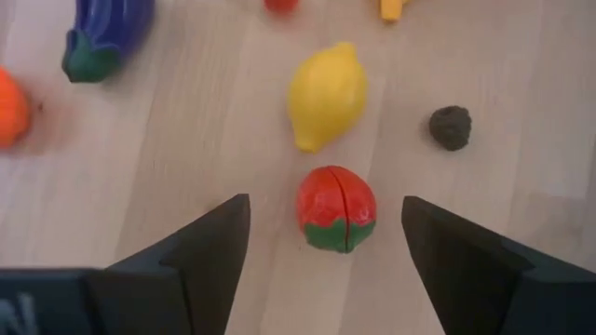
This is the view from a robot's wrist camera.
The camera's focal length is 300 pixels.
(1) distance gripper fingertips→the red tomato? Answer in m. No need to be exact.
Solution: 0.04
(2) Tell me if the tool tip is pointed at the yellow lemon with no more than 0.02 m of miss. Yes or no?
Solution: No.
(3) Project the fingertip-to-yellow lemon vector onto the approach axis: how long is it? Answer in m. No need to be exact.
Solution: 0.06
